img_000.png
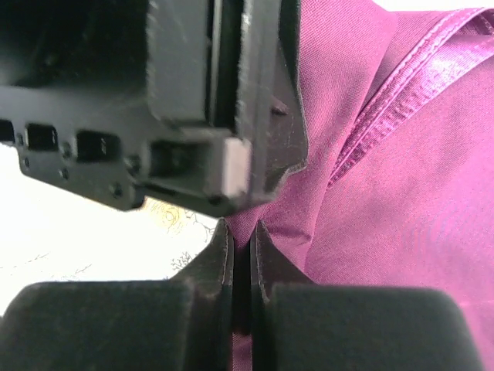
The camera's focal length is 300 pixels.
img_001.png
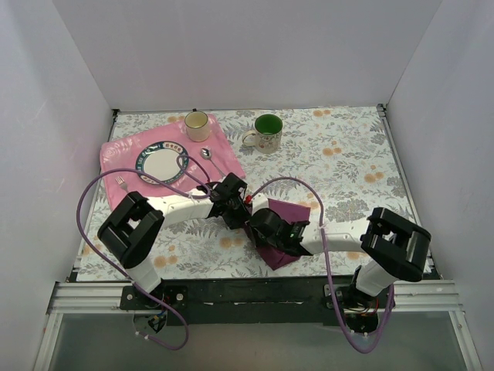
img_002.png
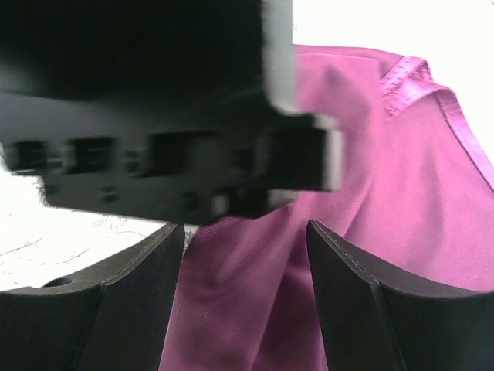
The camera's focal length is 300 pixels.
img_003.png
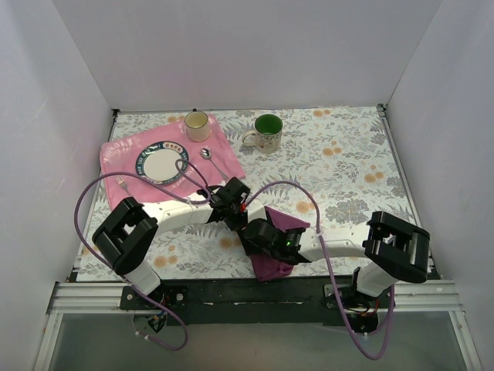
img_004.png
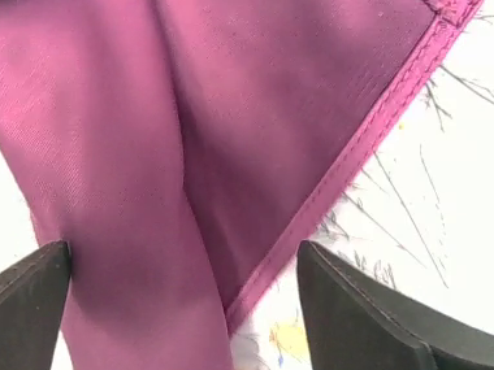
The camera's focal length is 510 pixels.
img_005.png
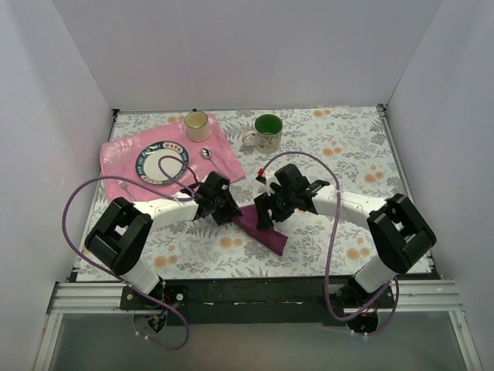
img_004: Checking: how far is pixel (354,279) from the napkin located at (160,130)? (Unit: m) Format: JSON {"estimate_m": 0.072}
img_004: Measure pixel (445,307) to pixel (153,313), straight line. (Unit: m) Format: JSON {"estimate_m": 0.089}
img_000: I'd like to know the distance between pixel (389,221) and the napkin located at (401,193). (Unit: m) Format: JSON {"estimate_m": 0.016}
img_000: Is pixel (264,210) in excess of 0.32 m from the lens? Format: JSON {"estimate": false}
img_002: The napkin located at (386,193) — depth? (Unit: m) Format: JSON {"estimate_m": 0.164}
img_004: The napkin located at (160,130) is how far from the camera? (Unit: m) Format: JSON {"estimate_m": 0.150}
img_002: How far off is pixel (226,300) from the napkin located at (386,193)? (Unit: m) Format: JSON {"estimate_m": 0.105}
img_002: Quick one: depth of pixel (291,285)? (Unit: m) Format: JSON {"estimate_m": 0.166}
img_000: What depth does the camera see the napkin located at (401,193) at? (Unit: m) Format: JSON {"estimate_m": 0.159}
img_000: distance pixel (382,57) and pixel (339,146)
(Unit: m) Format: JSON {"estimate_m": 0.043}
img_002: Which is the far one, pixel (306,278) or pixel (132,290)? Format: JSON {"estimate": "pixel (306,278)"}
